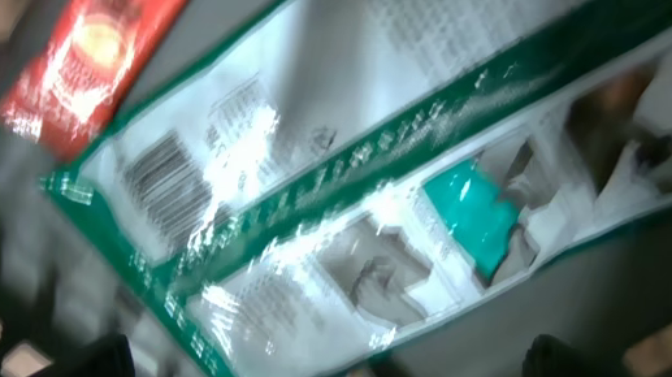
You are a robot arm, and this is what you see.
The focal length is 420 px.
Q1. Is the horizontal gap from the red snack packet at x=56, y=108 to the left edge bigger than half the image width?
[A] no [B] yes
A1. A

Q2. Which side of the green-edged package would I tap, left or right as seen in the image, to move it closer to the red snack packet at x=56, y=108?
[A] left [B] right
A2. B

